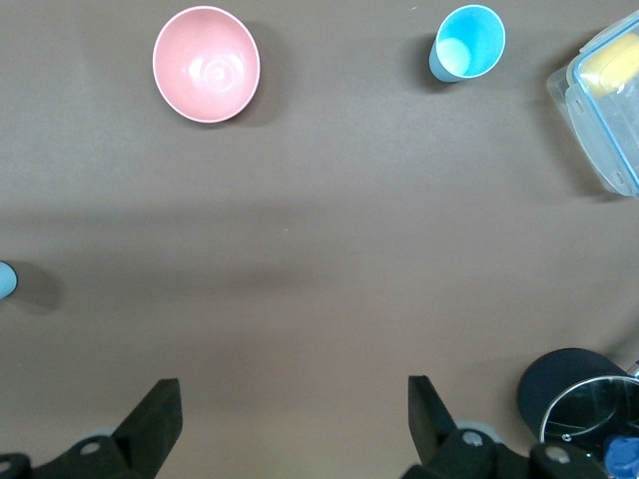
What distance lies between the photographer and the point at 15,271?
1.948 feet

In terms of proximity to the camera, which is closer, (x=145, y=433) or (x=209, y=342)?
(x=145, y=433)

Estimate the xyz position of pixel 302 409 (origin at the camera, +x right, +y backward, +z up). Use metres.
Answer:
(-0.032, -0.626, -0.274)

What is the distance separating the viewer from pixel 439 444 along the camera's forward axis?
4.38 inches

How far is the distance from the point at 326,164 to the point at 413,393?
43.5 cm

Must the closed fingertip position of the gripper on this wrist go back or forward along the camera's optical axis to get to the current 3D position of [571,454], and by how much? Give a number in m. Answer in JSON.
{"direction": "back", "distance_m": 0.071}

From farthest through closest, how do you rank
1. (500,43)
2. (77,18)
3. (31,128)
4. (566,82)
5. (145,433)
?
(31,128), (77,18), (566,82), (500,43), (145,433)

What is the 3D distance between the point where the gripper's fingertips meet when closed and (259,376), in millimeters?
487

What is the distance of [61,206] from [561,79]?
71.3cm

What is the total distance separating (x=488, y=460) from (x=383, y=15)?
535 mm

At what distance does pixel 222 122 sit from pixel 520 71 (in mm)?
407

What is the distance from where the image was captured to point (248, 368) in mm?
614

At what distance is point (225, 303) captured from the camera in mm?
592

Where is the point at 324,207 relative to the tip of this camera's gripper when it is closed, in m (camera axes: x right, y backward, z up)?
(0.015, -0.390, 0.108)

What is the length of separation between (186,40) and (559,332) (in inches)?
26.39

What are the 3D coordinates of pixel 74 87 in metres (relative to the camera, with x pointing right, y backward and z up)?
(-0.346, -0.534, 0.215)

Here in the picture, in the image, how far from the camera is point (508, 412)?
0.613 meters

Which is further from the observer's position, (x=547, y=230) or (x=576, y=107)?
(x=547, y=230)

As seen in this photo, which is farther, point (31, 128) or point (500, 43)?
point (31, 128)

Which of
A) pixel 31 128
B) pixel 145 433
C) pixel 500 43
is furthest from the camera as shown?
pixel 31 128

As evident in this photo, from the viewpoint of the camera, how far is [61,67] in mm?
529

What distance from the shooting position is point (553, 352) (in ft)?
1.917

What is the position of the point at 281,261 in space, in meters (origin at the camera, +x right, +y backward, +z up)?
(-0.060, -0.574, -0.031)

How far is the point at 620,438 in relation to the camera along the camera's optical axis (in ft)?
1.676

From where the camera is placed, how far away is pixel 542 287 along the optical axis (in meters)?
0.566

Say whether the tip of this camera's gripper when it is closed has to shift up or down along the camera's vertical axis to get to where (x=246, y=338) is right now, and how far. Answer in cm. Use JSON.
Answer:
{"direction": "down", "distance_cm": 9.3}

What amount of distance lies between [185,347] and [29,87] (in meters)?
0.437
